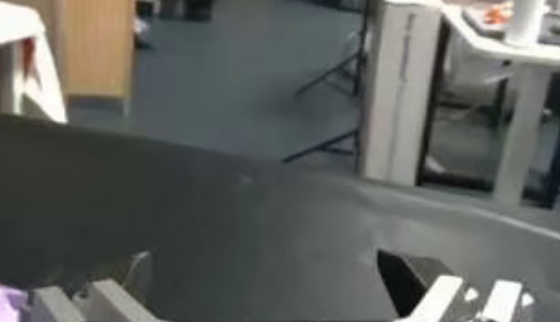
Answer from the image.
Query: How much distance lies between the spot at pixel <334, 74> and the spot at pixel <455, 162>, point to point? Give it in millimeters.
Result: roughly 1306 mm
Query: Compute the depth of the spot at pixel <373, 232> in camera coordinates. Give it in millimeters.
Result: The camera is 538 mm from the spot at pixel <373, 232>.
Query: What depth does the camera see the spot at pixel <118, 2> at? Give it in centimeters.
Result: Close to 261.6 cm.
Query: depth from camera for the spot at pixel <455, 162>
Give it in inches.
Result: Roughly 109.7 in.
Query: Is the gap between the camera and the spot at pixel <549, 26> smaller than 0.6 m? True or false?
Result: false
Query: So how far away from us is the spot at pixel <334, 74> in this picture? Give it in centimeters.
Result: Estimated at 387.8 cm.
